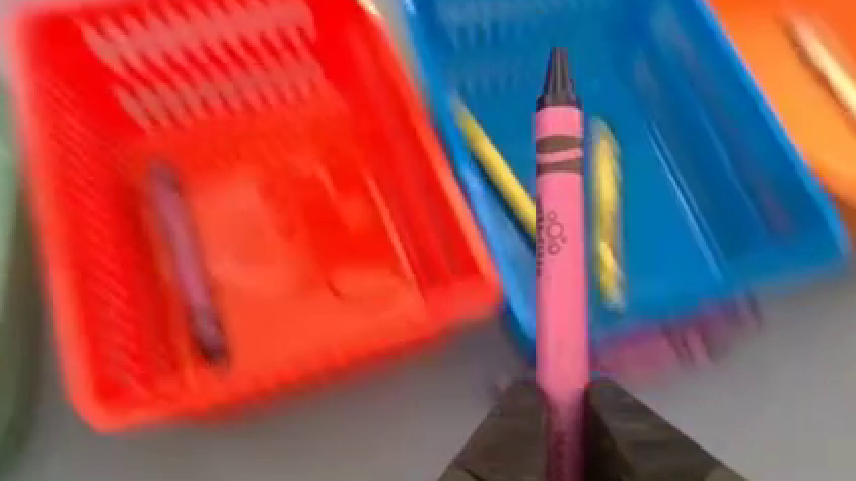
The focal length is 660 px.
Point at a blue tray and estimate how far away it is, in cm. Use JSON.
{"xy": [731, 220], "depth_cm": 25.1}
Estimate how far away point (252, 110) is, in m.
0.266
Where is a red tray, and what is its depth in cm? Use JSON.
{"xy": [216, 72], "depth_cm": 24.9}
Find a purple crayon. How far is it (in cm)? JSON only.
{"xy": [558, 118], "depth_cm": 10.8}
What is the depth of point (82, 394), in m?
0.161
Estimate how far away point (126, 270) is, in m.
0.213
